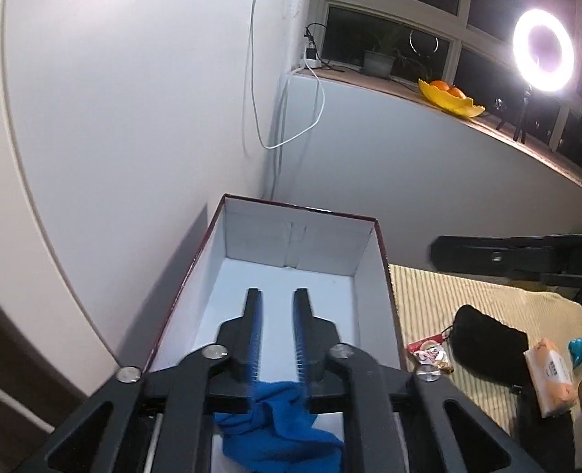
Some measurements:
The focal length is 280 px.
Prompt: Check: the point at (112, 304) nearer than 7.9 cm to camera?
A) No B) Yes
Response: A)

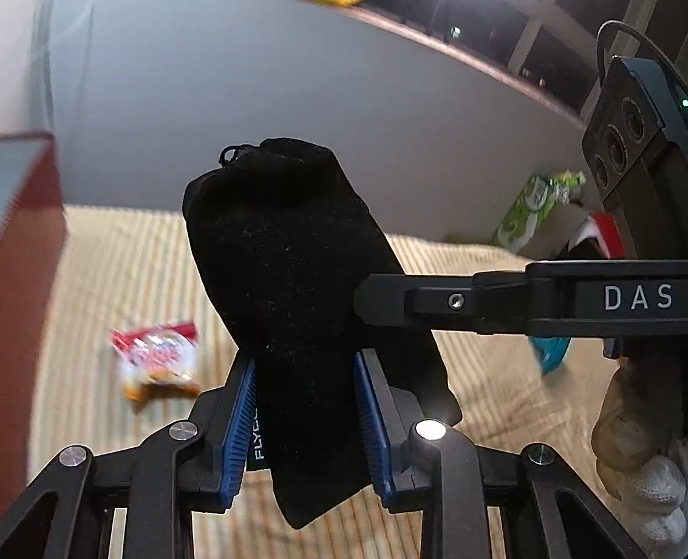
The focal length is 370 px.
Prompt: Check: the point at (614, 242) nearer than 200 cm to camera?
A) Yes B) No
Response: A)

